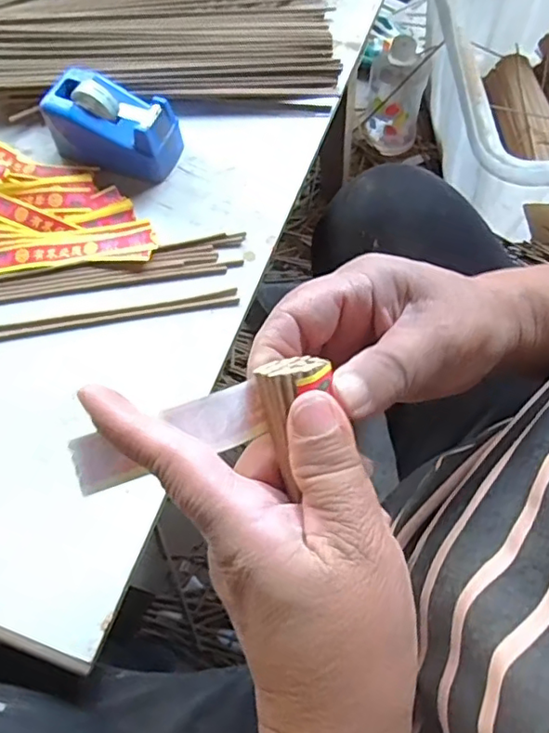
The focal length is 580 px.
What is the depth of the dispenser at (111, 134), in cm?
47.2
